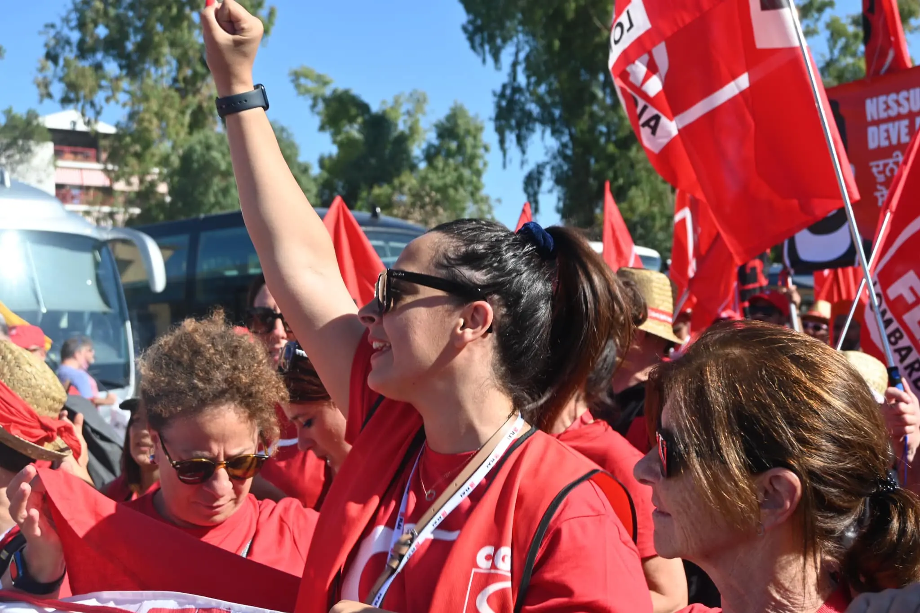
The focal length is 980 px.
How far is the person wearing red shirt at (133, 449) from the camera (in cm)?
327.0
